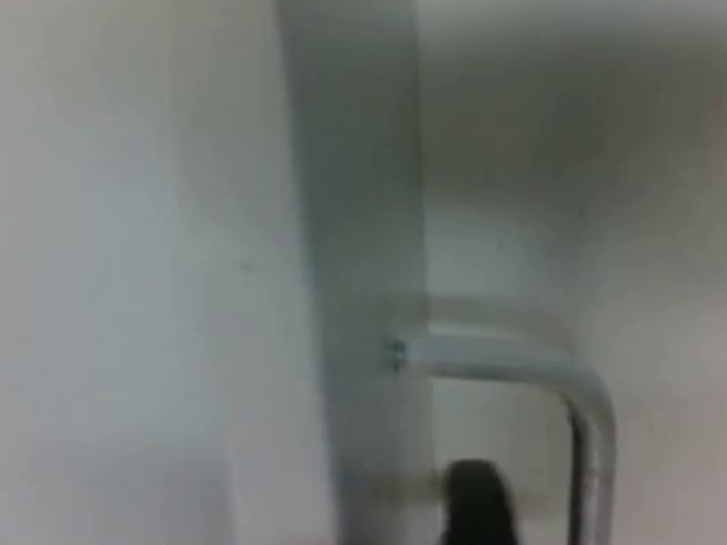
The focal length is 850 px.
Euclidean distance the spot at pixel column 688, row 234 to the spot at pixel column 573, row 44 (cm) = 3.5
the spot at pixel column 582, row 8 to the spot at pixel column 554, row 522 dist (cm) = 9.2
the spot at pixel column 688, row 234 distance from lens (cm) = 13.5
